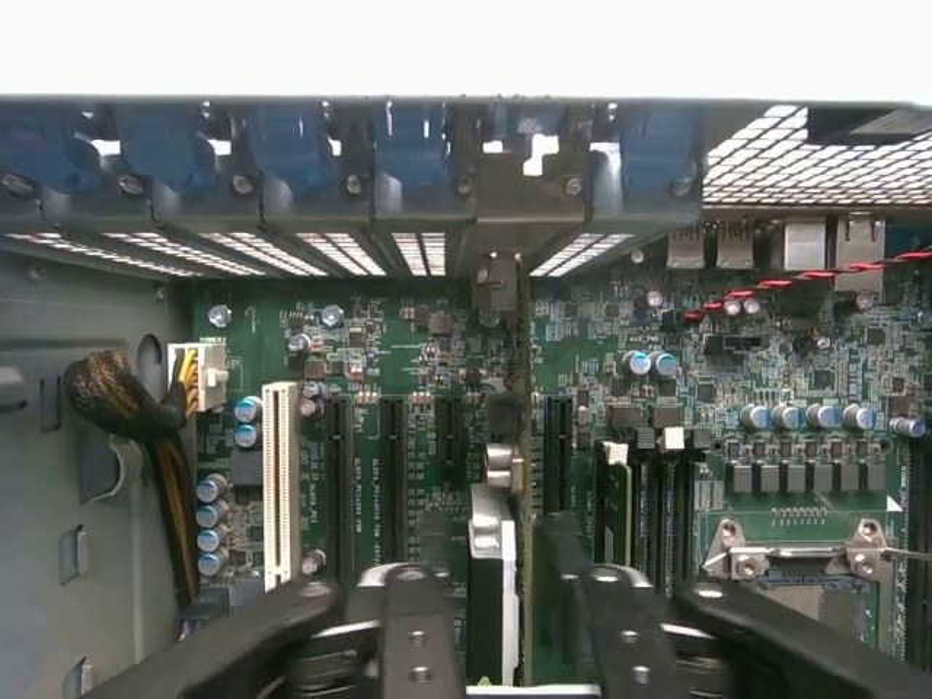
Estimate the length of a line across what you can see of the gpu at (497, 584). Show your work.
Real size ~ 1.2 cm
Edge pixels: (468, 584), (516, 584)
Apparent size = 516 - 468 = 48 px
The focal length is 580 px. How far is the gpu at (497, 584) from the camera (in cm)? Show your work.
Distance = focal length * real size / apparent size = 580 * 1.2 / 48 = 14.5 cm
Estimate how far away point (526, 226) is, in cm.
11.1
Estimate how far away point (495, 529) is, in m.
0.15
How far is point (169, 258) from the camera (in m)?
0.16
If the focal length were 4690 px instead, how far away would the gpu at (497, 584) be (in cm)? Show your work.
Distance = focal length * real size / apparent size = 4690 * 1.2 / 48 = 117.2 cm
